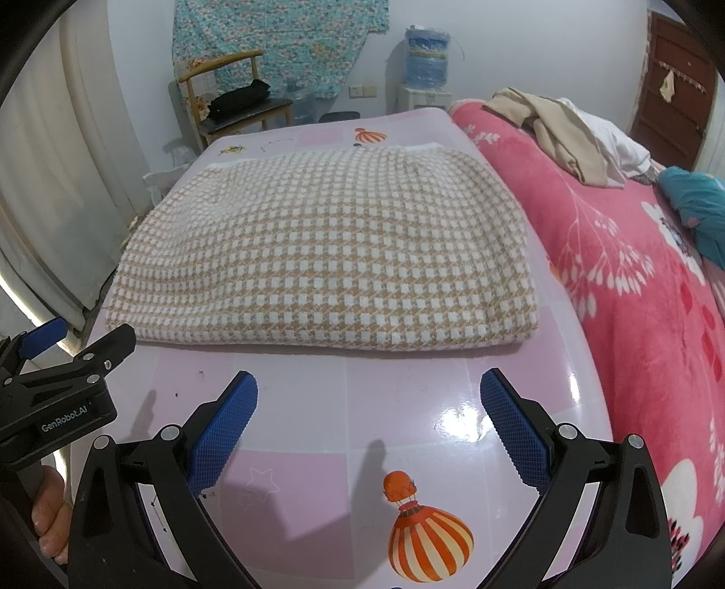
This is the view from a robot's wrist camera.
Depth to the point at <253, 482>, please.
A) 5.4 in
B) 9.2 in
A

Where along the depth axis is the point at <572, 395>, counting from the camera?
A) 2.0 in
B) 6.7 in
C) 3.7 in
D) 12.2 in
B

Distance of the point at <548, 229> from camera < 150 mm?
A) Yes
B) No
B

